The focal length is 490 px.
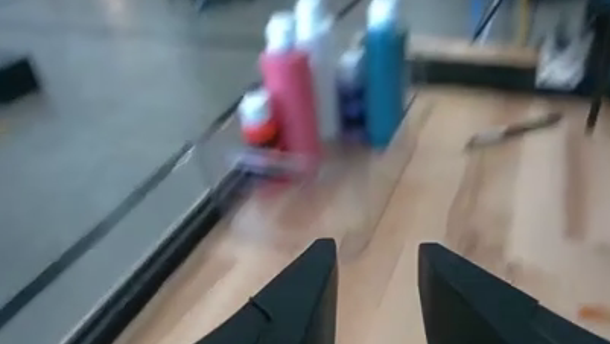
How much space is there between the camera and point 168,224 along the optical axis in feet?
6.130

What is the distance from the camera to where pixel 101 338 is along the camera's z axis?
38.1 centimetres

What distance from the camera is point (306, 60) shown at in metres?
0.479

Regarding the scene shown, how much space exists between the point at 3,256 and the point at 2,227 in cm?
19.7

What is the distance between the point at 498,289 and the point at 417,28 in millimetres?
3331

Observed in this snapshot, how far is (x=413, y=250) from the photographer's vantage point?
43.4cm

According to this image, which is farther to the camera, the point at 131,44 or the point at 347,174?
the point at 131,44

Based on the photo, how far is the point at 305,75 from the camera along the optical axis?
483 mm

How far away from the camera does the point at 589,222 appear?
43.6 centimetres

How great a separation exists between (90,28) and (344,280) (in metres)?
4.077

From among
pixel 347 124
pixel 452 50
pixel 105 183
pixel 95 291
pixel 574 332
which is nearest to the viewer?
pixel 574 332

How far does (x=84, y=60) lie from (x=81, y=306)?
228.7 cm

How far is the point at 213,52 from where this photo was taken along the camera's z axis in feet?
10.817

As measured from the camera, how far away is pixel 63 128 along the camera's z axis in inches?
102.55

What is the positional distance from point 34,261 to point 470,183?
1.728 m

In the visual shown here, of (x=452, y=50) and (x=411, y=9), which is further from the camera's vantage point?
(x=411, y=9)

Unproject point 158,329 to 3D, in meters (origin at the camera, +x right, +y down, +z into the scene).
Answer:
(-0.114, 0.124, 0.393)

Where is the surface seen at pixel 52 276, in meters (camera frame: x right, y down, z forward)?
(-0.848, 0.351, 1.701)

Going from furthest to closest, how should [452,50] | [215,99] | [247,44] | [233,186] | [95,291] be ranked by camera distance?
[247,44] > [215,99] > [95,291] > [452,50] > [233,186]

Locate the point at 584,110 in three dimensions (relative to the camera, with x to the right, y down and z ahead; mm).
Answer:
(355, -78, 602)

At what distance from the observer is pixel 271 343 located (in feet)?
0.206

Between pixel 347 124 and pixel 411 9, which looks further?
pixel 411 9

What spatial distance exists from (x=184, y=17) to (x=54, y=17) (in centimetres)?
115.6
